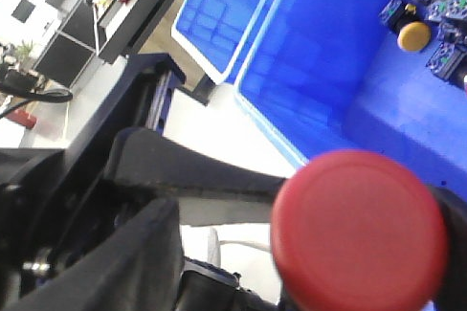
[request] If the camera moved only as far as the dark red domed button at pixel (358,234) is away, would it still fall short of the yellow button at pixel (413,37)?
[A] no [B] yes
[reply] B
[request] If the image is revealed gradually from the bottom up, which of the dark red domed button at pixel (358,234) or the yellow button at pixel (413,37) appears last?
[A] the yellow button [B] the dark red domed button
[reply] A
